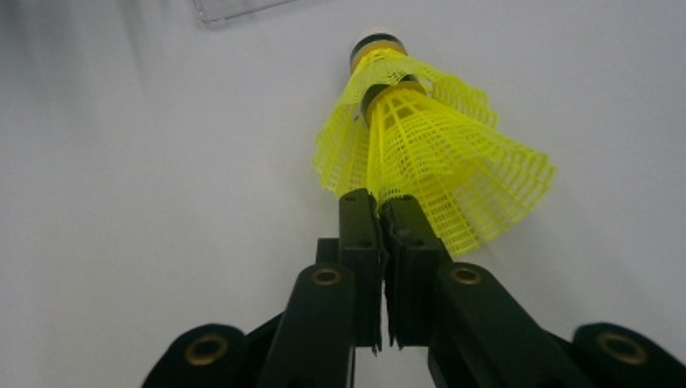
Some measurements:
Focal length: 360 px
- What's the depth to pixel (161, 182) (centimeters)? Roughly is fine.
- 16 centimeters
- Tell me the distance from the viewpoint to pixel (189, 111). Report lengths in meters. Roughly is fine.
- 0.18 meters
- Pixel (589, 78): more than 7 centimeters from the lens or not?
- yes
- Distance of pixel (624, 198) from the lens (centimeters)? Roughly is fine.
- 15 centimeters
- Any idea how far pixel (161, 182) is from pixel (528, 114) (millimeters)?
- 174 millimeters
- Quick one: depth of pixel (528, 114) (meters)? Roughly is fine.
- 0.17 meters
